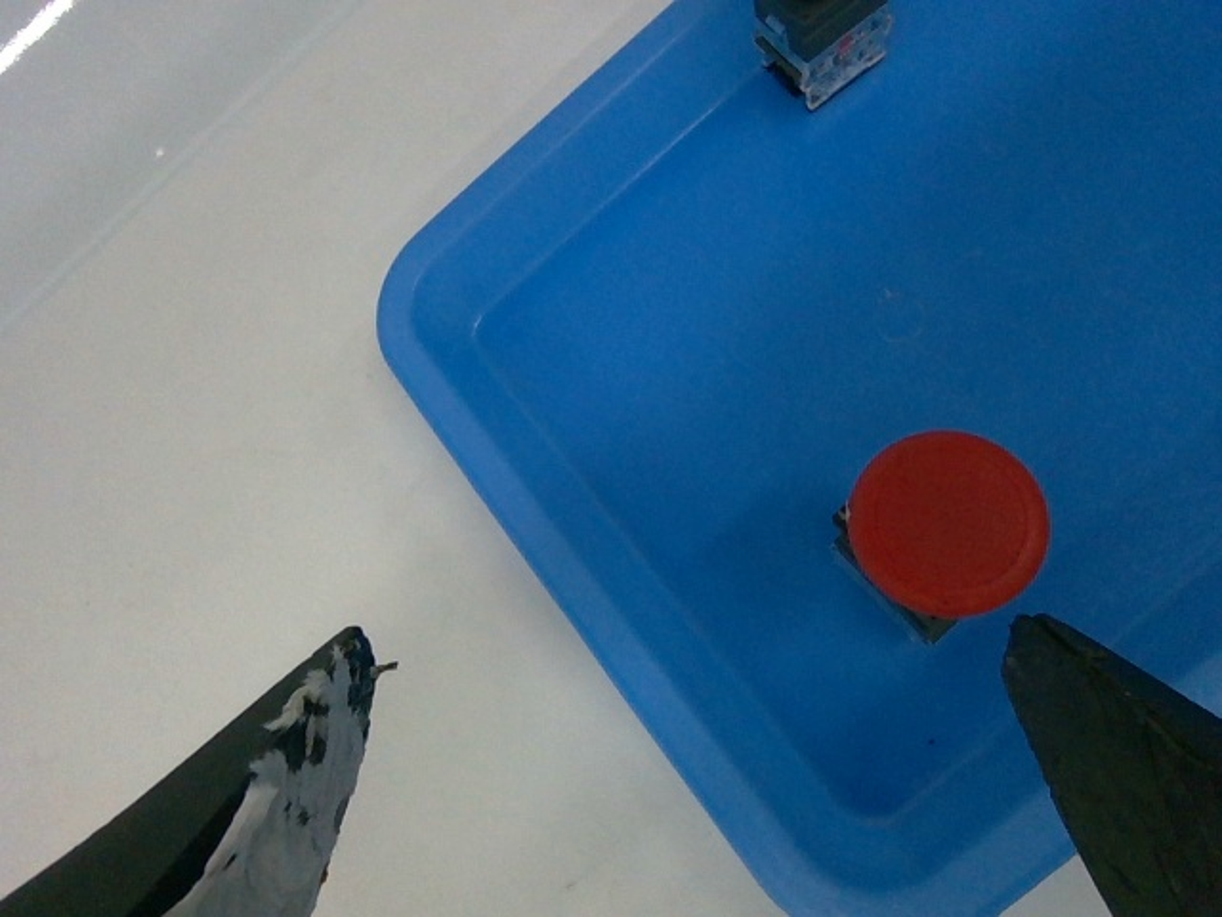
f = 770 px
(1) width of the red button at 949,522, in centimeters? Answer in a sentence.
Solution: For the red button at 949,522, the width is 3.8 cm.
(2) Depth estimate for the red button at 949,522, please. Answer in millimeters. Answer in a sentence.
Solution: The red button at 949,522 appears at a camera distance of 152 mm.
